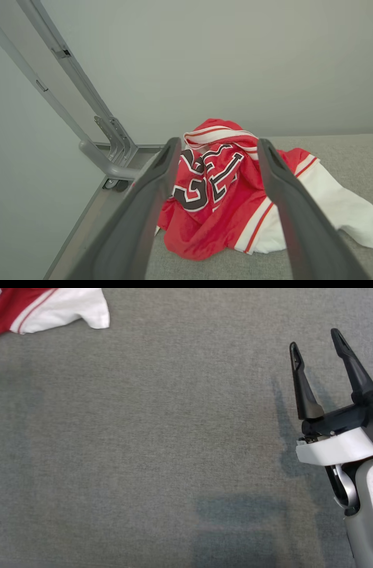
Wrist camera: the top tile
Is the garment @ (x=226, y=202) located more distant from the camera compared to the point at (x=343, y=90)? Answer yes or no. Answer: No.
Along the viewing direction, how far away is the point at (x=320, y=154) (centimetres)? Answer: 26.1 centimetres.
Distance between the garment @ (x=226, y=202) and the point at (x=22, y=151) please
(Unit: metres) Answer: 0.540 metres.
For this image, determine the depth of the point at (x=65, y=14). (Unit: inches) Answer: 20.6 inches.
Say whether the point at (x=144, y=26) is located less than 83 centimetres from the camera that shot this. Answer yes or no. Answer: Yes.
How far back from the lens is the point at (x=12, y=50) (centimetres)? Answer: 48.5 centimetres.
